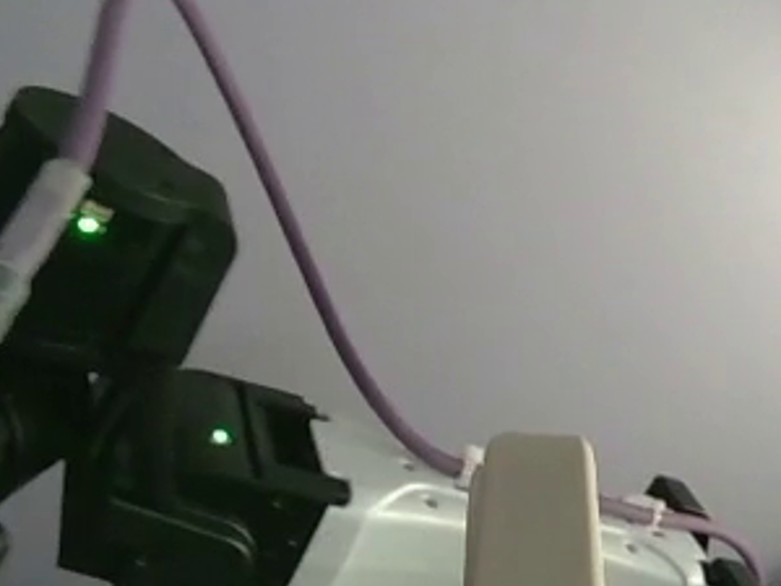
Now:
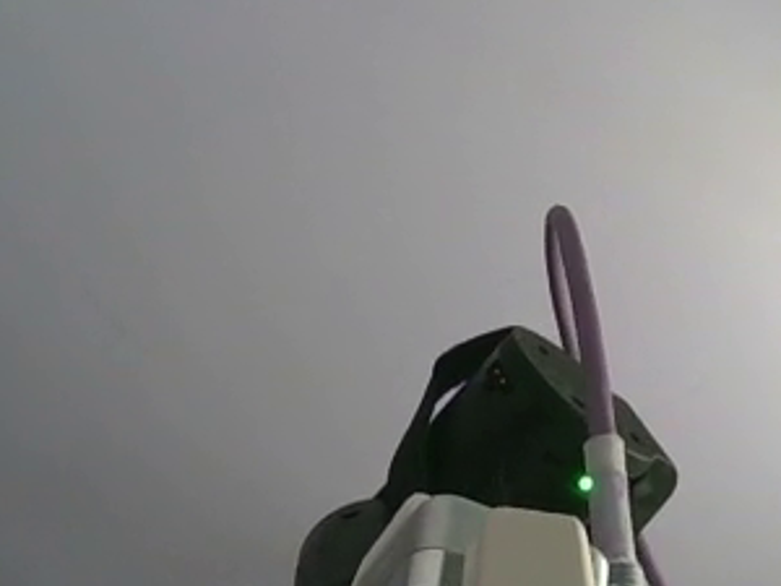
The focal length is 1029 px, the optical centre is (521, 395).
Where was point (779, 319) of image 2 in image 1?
[712, 201]
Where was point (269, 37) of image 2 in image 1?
out of view
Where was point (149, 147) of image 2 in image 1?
[37, 33]
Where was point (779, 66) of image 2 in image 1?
out of view
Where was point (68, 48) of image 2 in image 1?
out of view
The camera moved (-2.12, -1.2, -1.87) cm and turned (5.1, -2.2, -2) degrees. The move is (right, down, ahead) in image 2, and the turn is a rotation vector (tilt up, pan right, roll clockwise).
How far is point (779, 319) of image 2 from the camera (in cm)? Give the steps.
In image 1: (712, 201)
Lens distortion: small
Corrected for the turn = (712, 201) rotated by (-5.1, 2.2, 2) degrees = (756, 301)
Disparity in x = 756 - 779 = -23 px
Pixels from centre = 756 - 521 = 235 px
Depth = (focal length · move right - pixels from centre · move ahead) / disparity = (1029 · (-2.12) - 235 · (-1.87)) / (-23) = (-2181.48 - (-439.45)) / (-23) = -1742.03 / (-23) = 75.7 cm
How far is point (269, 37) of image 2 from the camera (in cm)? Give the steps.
In image 1: out of view, so can't triangulate
Depth by eye ≈ 67.6 cm
